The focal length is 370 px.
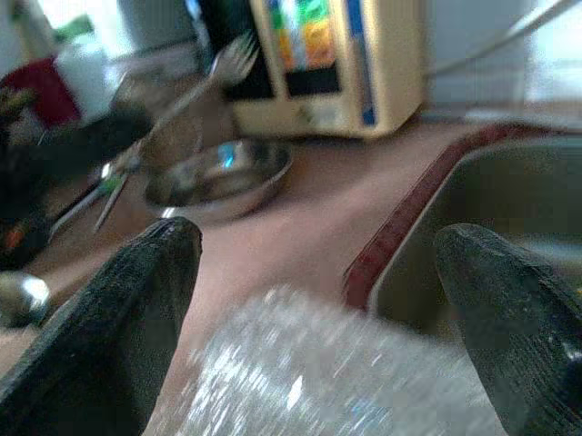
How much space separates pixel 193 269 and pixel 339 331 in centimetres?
9.2

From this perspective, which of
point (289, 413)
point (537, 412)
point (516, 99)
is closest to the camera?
point (537, 412)

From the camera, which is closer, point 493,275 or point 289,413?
point 493,275

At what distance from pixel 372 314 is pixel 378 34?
25.2 centimetres

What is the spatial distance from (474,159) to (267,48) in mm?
249

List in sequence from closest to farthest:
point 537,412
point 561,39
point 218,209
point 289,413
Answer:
1. point 537,412
2. point 289,413
3. point 218,209
4. point 561,39

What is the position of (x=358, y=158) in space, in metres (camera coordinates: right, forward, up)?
(0.076, 0.394, 0.058)

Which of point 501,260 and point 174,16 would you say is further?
point 174,16

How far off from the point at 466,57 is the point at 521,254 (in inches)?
17.52

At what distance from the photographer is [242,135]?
1.620 ft

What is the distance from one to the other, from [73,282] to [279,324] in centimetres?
23.4

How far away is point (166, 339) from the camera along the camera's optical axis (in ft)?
0.254

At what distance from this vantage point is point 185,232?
0.092 metres

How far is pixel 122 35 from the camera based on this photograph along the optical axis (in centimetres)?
40.4

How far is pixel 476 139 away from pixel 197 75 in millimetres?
316

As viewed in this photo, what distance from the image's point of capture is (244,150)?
0.416 metres

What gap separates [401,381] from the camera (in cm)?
13.7

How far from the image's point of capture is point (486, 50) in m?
0.423

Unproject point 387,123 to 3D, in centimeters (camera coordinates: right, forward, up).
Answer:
(10.2, 37.5, 9.1)

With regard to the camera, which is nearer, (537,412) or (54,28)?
(537,412)

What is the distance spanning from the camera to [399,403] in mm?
132

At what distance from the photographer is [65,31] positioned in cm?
47.0

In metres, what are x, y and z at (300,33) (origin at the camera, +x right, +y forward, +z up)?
(0.012, 0.367, 0.181)
